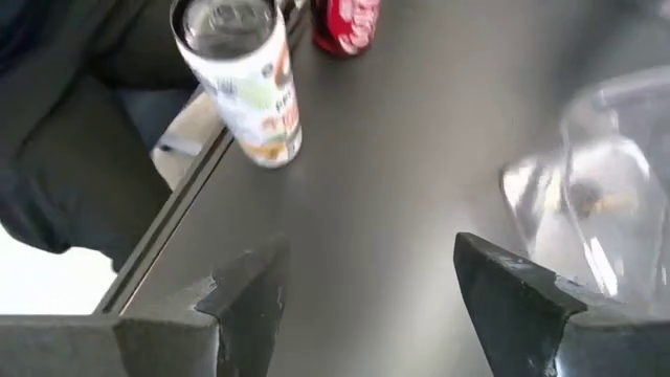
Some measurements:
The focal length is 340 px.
The vertical direction in the picture that takes the pale can at <243, 82> to the red can at <345, 21> is up.
Horizontal direction the pale can at <243, 82> must be moved in the image to align with the gripper: right.
Pushing the pale can at <243, 82> to the red can at <345, 21> moves it, in depth from the camera, farther
If the pale can at <243, 82> were picked up and set down at the red can at <345, 21>, it would have traveled across the image to the right.
